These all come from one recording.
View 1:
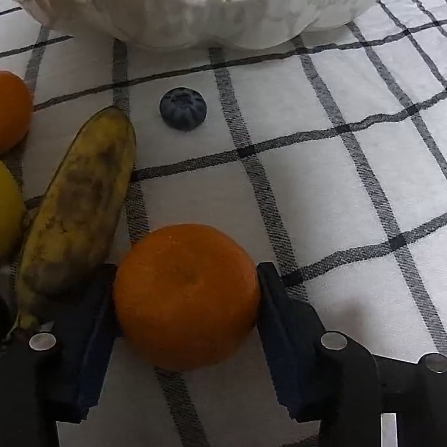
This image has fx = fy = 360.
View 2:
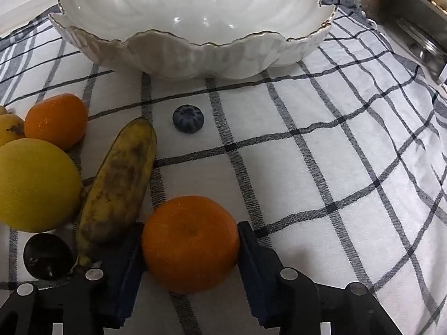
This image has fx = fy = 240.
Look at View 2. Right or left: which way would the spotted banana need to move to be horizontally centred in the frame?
Right
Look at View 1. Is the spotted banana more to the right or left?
Left
